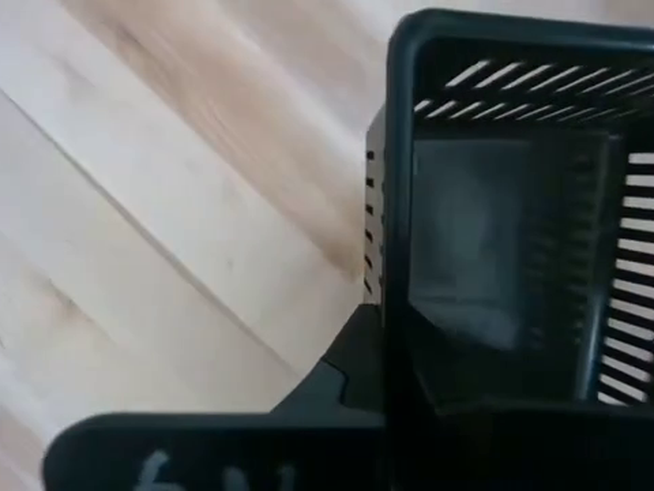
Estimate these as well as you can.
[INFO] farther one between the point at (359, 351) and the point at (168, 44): the point at (168, 44)
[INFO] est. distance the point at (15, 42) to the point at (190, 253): 12 cm
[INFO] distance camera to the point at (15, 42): 18 cm
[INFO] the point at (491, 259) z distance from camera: 18 cm
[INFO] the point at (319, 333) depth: 18 cm
